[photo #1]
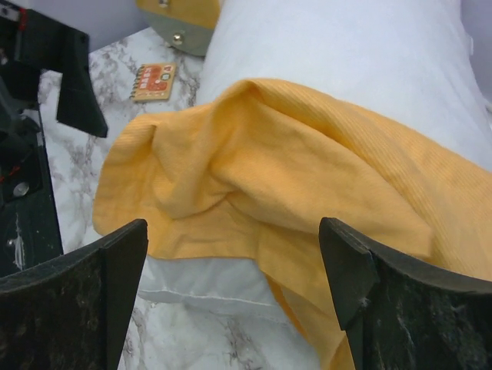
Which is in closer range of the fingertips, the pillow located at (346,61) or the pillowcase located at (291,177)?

pillowcase

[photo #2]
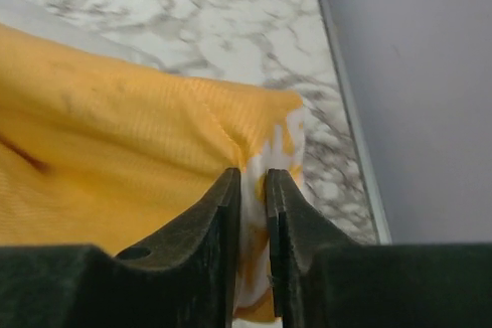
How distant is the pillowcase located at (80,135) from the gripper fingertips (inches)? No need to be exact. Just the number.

3

